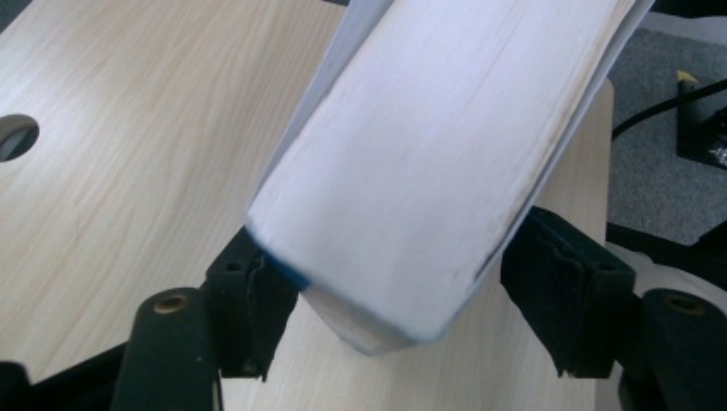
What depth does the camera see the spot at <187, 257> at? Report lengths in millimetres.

approximately 290 mm

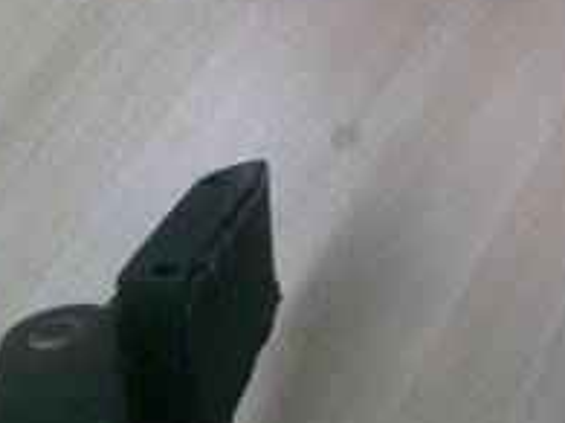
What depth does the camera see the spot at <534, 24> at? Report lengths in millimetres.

approximately 154 mm

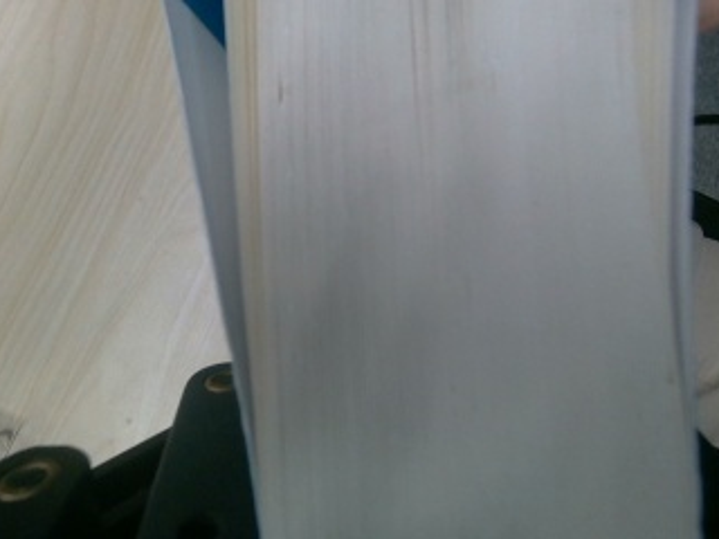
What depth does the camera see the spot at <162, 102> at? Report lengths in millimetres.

approximately 295 mm

